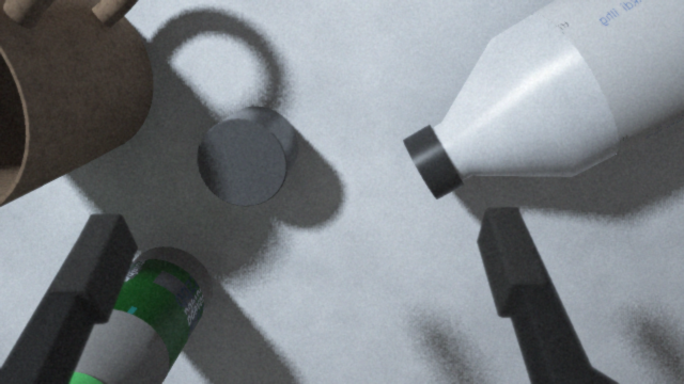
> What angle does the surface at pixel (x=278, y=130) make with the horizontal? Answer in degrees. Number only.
89
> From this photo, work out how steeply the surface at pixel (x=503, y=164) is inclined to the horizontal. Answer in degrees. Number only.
41
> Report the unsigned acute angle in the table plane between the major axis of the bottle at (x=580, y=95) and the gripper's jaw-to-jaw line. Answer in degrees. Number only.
31
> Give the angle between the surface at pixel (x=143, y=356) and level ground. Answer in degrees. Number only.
61
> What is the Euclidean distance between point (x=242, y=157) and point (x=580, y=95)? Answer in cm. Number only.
13.5
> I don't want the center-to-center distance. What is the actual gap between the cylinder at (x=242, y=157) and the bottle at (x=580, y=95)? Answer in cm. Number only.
5.1
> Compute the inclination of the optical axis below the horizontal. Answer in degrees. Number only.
70
